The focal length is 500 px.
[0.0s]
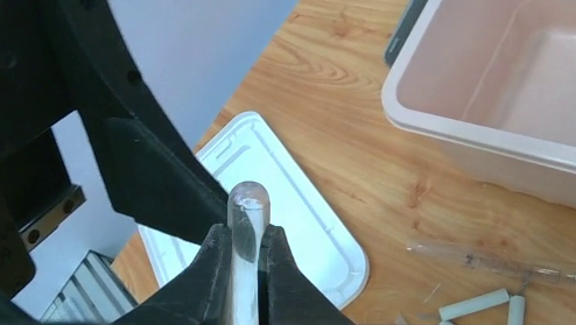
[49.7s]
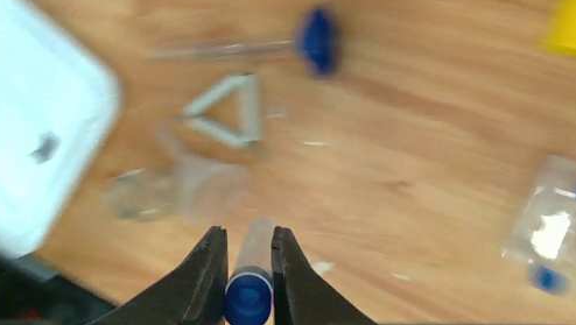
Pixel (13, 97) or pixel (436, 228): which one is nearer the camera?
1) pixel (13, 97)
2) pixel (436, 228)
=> 2
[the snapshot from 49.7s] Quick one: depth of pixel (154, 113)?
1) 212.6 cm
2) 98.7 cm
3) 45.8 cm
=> 3
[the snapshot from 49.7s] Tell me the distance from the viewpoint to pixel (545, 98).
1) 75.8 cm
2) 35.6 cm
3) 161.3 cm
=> 2
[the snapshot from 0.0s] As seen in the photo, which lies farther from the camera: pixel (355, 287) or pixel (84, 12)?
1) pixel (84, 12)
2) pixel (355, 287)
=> 2
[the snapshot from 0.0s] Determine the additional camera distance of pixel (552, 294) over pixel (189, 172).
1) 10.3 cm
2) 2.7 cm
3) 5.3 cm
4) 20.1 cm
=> 4
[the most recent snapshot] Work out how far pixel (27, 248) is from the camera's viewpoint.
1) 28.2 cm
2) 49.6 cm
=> 2
